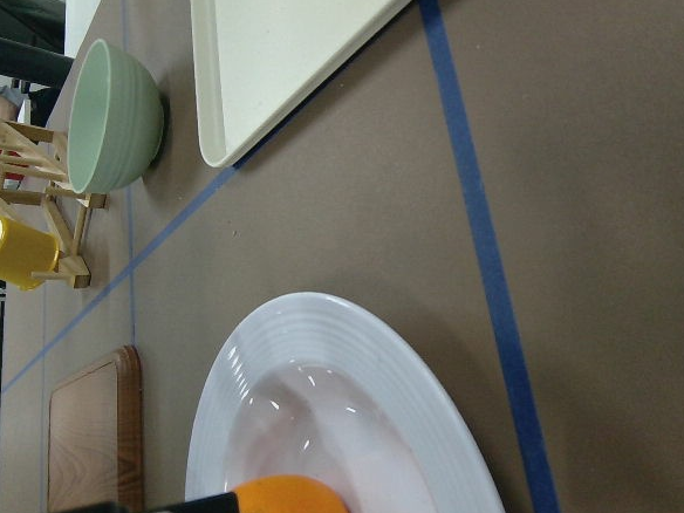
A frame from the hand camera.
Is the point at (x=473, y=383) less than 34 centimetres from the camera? Yep.
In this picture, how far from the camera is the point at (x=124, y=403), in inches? 18.9 inches.
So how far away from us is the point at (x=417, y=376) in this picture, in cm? 17.9 centimetres.
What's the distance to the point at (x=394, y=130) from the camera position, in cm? 24.8 centimetres.
